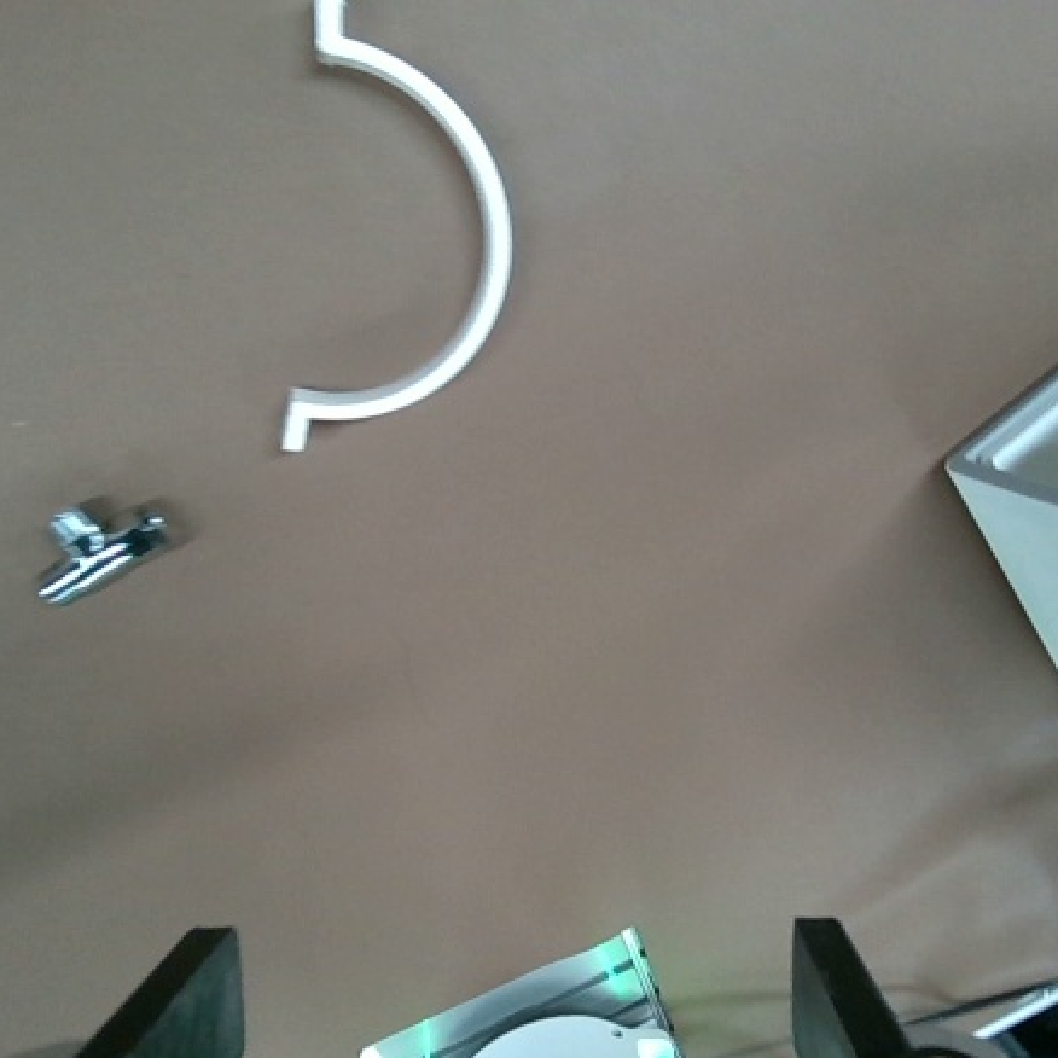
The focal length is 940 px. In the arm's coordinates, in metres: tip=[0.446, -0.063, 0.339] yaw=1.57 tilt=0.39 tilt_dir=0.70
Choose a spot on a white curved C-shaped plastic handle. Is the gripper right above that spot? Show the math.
White curved C-shaped plastic handle: pixel (344, 54)
Going straight down, the gripper lands at: (384, 471)
Gap right in the image ≈ -0.001 m
Gap up in the image ≈ 0.185 m
Image right, in the arm's axes = (cos(yaw), sin(yaw)) = (cos(1.57), sin(1.57)) = (0.001, 1.000)
Image up, in the arm's axes = (-sin(yaw), cos(yaw)) = (-1.000, 0.001)
Move = gap right * image right + gap up * image up = -0.001 * (0.001, 1.000) + 0.185 * (-1.000, 0.001) = (-0.185, -0.001) m
New position = tip + move = (0.446, -0.063) + (-0.185, -0.001) = (0.261, -0.064) m
Length of the move = sqrt((-0.185)^2 + (-0.001)^2) = 0.185 m
Lined up (within 0.02 m)? 0.185 >= 0.02, so no
